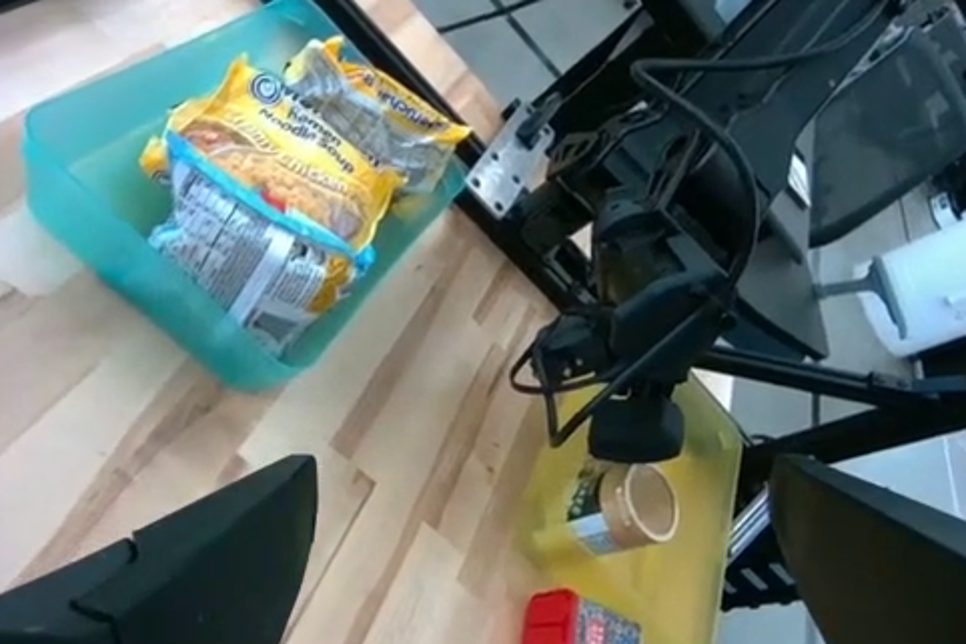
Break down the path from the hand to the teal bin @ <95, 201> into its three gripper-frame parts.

Left: 20.9 cm; up: 2.3 cm; forward: 23.4 cm

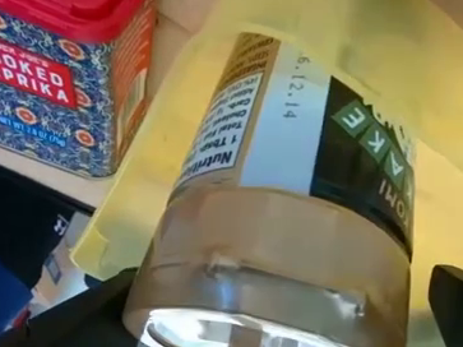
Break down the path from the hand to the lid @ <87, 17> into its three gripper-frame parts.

Left: 5.6 cm; up: 6.8 cm; forward: 2.5 cm

